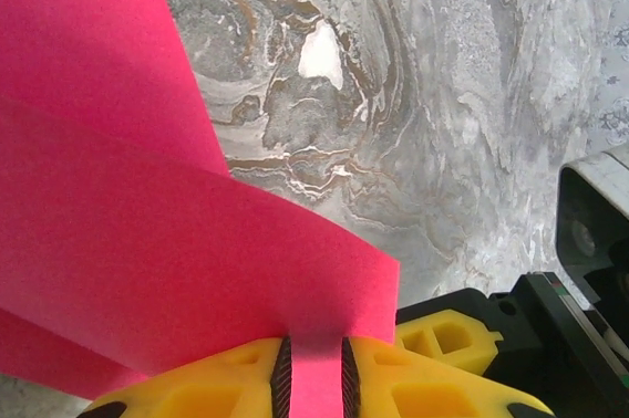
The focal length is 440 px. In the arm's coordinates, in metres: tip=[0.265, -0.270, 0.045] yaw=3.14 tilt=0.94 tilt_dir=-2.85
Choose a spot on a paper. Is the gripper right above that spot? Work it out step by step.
Paper: pixel (113, 238)
Spot straight below the gripper: (311, 358)
Offset right in the picture ≈ -0.036 m
Offset up in the picture ≈ 0.035 m
Picture right, in the arm's axes = (cos(yaw), sin(yaw)) = (cos(3.14), sin(3.14)) = (-1.000, 0.002)
Picture up, in the arm's axes = (-sin(yaw), cos(yaw)) = (-0.002, -1.000)
Move = offset right × picture right + offset up × picture up = -0.036 × (-1.000, 0.002) + 0.035 × (-0.002, -1.000) = (0.036, -0.035) m
Goal = tip + move = (0.265, -0.270) + (0.036, -0.035) = (0.301, -0.305) m
Distance to move = √(0.036² + (-0.035)²) = 0.050 m
Lined up (within 0.02 m)? 0.050 ≥ 0.02, so no
